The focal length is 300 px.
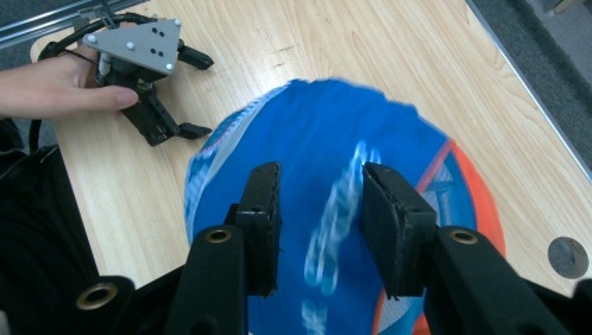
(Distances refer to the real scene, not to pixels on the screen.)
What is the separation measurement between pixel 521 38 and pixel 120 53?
4.598 ft

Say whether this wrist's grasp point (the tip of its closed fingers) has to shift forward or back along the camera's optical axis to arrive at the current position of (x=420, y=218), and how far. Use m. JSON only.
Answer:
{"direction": "back", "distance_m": 0.042}

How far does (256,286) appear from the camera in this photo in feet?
0.26

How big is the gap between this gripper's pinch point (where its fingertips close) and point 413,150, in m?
0.06

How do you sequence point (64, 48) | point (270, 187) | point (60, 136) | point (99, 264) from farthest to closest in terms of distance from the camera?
point (60, 136), point (99, 264), point (64, 48), point (270, 187)

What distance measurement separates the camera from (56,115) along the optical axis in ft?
0.96

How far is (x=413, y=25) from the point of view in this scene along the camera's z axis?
0.44 m

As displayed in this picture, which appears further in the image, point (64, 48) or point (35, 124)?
point (35, 124)

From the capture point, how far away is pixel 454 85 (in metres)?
0.42

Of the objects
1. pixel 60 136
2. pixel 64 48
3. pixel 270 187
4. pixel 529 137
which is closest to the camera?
pixel 270 187

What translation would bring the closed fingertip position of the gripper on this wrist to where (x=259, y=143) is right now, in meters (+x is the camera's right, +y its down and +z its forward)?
(-0.028, -0.019, 0.047)

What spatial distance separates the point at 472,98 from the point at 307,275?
1.321 ft

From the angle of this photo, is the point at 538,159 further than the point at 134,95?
Yes

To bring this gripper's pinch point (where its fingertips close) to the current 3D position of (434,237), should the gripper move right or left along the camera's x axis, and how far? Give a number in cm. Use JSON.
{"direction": "right", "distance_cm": 2.4}

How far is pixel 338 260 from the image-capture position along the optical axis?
0.11 m

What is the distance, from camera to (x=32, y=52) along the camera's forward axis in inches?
15.93

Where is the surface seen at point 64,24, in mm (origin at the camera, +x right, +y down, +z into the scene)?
(-894, -554, 1168)

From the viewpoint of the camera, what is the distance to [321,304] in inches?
5.10

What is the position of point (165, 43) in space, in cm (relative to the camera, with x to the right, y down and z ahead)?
(-12.0, -11.4, 27.9)

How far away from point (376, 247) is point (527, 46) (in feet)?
4.70

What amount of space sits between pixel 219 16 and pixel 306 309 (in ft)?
1.38

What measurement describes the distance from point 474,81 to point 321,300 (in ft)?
1.36

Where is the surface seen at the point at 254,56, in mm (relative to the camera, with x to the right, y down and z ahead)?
(-56, -151, 415)

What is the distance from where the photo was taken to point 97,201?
359 mm

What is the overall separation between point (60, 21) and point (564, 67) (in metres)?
1.92

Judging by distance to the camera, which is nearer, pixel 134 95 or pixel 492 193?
pixel 134 95

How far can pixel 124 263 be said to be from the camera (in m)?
0.34
